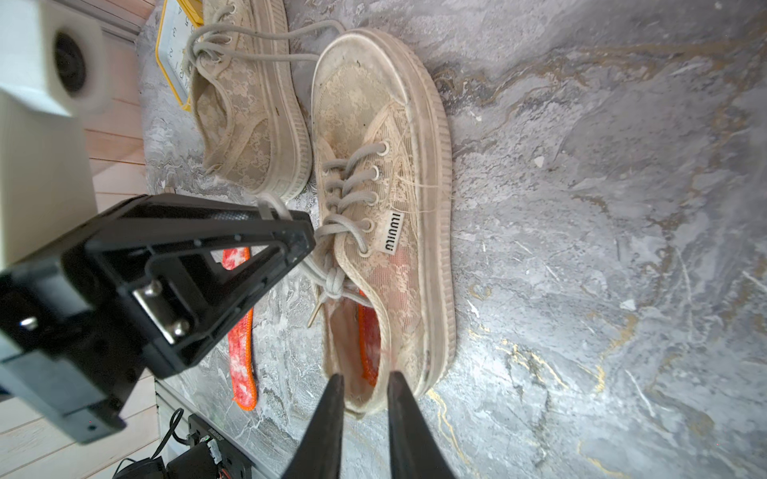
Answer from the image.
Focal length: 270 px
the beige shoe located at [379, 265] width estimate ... 88mm
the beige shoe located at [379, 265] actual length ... 220mm
